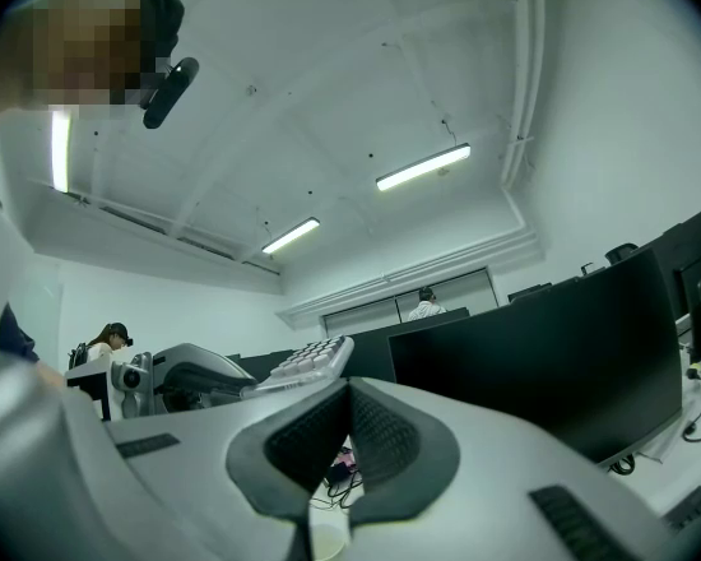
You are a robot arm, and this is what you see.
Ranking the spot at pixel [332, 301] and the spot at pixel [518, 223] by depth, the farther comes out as the spot at pixel [332, 301].
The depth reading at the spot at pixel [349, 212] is 10.7 feet.
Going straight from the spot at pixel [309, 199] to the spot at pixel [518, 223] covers 11.0 feet.
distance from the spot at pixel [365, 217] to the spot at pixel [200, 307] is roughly 10.9 feet
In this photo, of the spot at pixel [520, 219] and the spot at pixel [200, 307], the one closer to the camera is the spot at pixel [520, 219].
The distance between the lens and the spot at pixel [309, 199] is 9.7 feet.
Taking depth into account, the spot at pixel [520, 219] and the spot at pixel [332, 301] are 11.5 feet apart.
